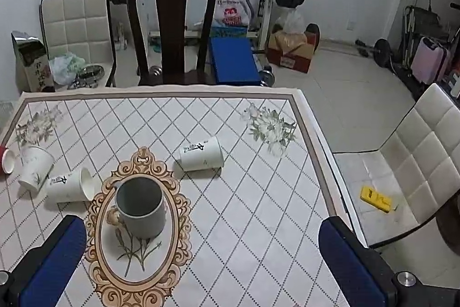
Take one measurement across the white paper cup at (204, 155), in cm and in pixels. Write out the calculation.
Actual span ≈ 9.5 cm
Opposite edges: (179, 164), (222, 150)
Span in pixels = √((222 - 179)² + (164 - 150)²) = 45 px
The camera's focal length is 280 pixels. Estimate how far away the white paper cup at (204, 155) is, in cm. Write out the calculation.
Distance = focal length × actual span / span in pixels = 280 × 9.5 / 45 = 59.1 cm
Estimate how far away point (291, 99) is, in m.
0.842
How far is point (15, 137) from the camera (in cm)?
68.8
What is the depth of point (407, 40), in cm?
233.2
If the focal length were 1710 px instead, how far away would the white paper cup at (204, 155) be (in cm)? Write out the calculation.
Distance = focal length × actual span / span in pixels = 1710 × 9.5 / 45 = 361.0 cm
